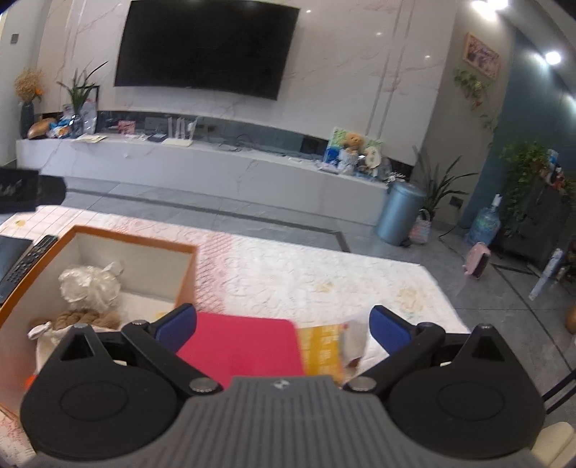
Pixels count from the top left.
(1) depth check: the red cloth at pixel (245,346) beyond the table cover at pixel (324,273)? Yes or no?
Solution: No
(2) Depth to the surface at (445,207), please. [meters] Reply in plain English.
Solution: Roughly 2.08 m.
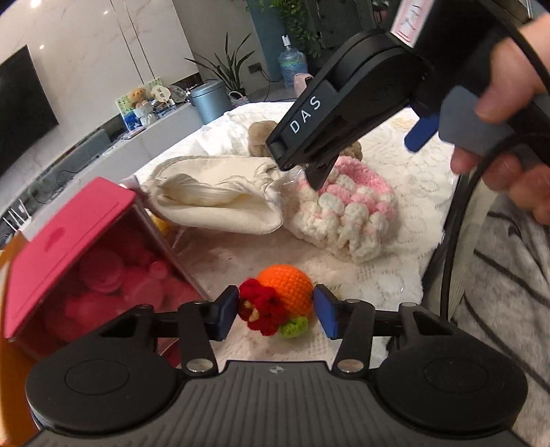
(3) depth check: the surface at (234,71) beyond the surface at (131,129)? Yes or no?
Solution: Yes
(4) Depth to the surface at (138,123), please. [meters] Reply in plain English.
Solution: Roughly 1.49 m.
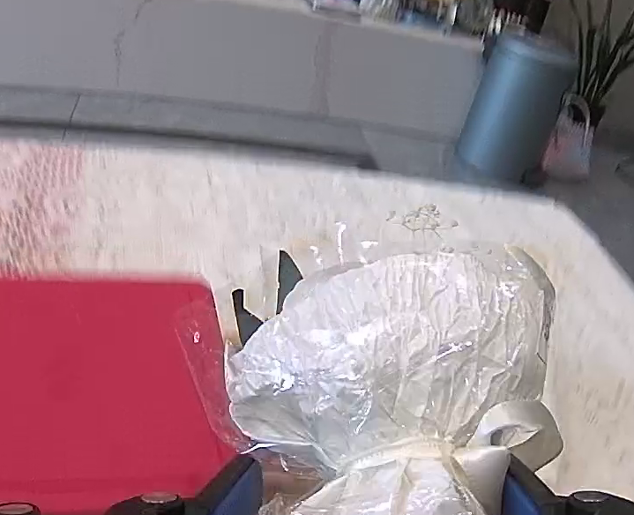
(5) depth check: the red box at pixel (62,395) beyond the surface at (92,68)? Yes or no?
Solution: No
(6) Depth to the surface at (456,55), please. [meters] Reply in plain English.
Solution: Roughly 1.73 m.
